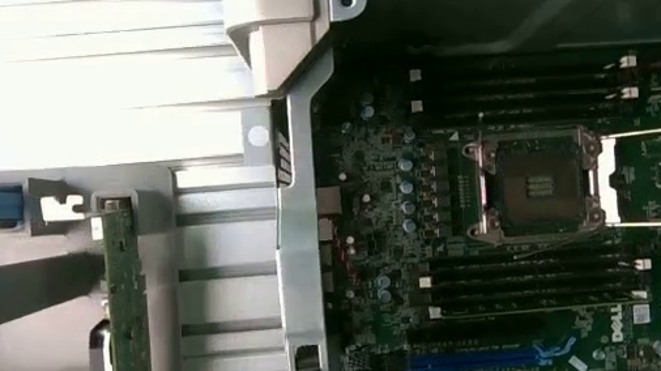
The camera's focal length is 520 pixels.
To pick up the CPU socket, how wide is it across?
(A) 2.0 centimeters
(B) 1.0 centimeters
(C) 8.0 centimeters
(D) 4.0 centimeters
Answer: C
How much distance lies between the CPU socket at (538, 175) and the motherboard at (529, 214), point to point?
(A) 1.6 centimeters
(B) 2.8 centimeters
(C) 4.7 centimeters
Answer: B
